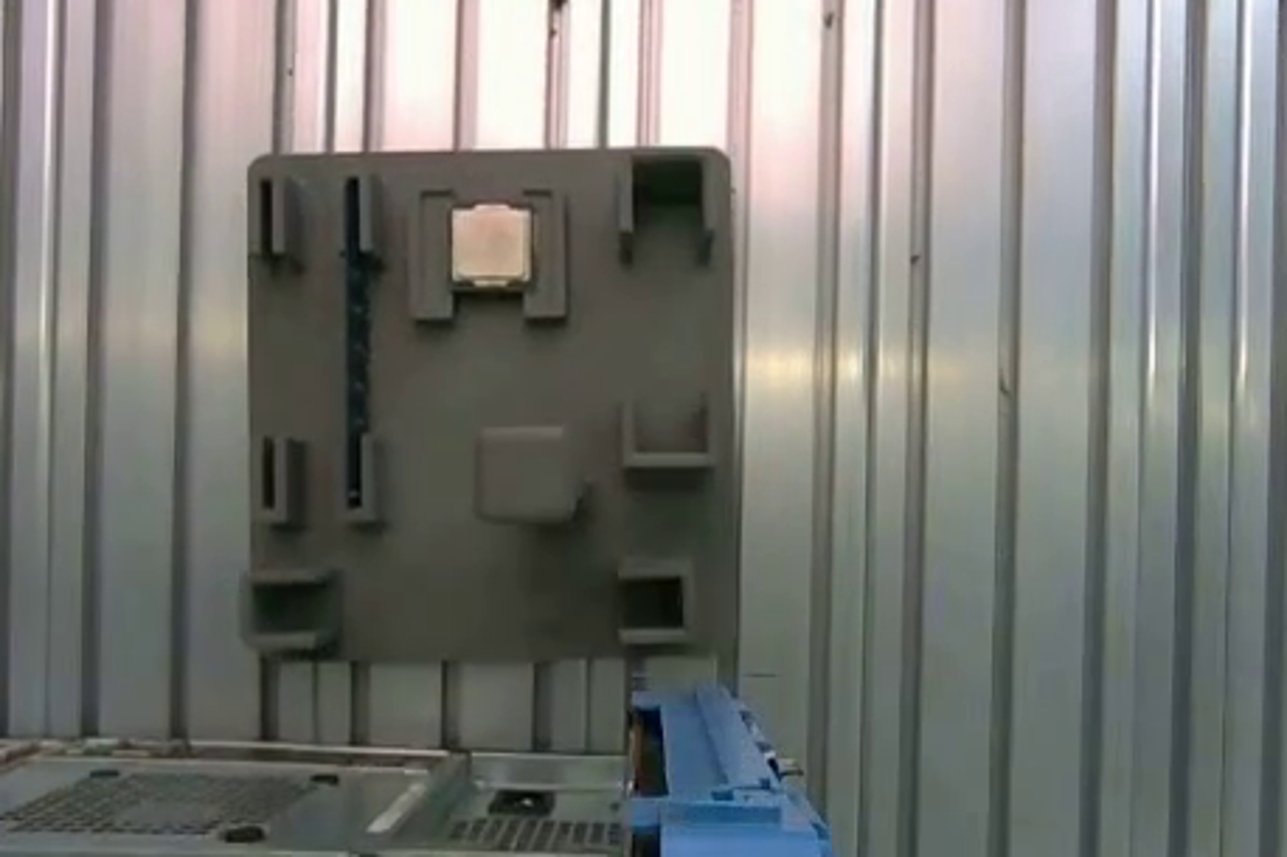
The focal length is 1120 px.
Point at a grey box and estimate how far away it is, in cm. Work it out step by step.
Location: (493, 332)
Edge pixels: (490, 153), (490, 658)
Apparent size = 658 - 153 = 505 px
Physical size ≈ 21.6 cm
Depth = focal length · physical size / apparent size = 1120 · 21.6 / 505 = 47.9 cm
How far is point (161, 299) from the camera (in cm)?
48.4
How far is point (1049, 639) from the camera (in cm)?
48.2
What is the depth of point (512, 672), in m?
0.484
